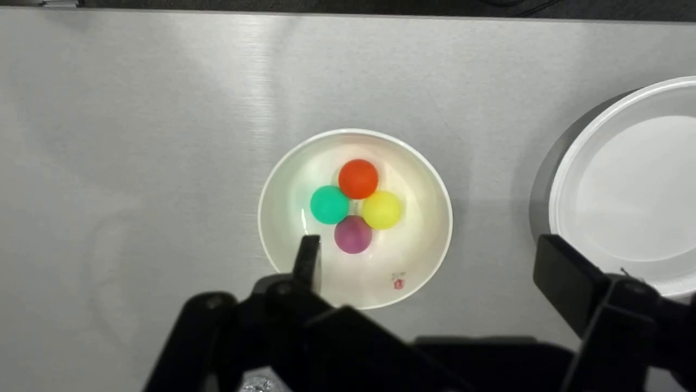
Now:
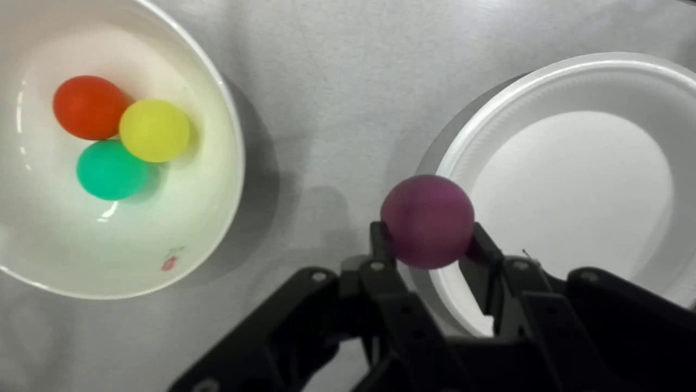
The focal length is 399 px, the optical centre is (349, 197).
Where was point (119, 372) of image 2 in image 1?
hidden
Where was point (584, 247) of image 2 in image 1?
[674, 213]
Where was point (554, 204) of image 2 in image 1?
[643, 187]
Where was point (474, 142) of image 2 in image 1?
[575, 160]
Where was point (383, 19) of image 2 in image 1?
[493, 92]
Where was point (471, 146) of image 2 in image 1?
[573, 163]
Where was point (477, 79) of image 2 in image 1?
[567, 114]
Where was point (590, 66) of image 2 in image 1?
[653, 92]
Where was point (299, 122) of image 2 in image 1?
[445, 169]
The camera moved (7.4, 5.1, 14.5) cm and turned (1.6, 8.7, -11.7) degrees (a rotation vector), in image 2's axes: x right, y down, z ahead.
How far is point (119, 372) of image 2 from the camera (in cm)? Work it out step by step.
In image 1: hidden, so can't triangulate
Depth by eye ≈ 34.6 cm
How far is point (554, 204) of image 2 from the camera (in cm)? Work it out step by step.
In image 1: (643, 187)
Lens distortion: small
Corrected for the turn = (643, 187) rotated by (-1.6, -8.7, 11.7) degrees = (554, 247)
Disparity in y = 247 − 204 = 43 px
Pixels from centre = 247 − 197 = 50 px
Depth = (focal length × move down − pixels from centre × move ahead) / disparity = (399 × 5.1 − 50 × 14.5) / 43 = (2034.9 − 725) / 43 = 1309.9 / 43 = 30.5 cm
